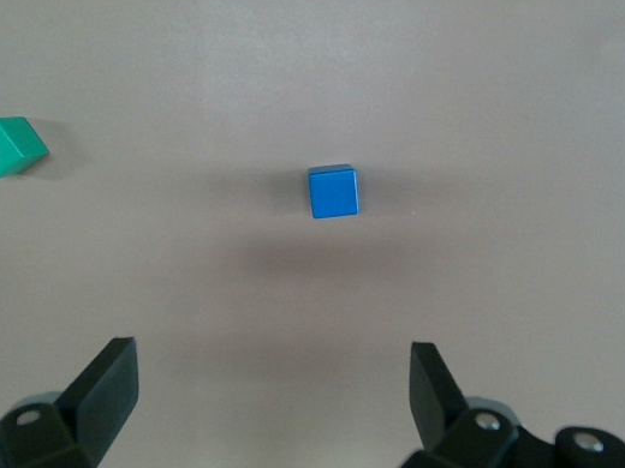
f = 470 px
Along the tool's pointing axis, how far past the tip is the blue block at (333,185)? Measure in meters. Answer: about 0.336 meters
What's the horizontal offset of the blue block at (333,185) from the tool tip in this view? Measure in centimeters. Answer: right by 4.1 centimeters
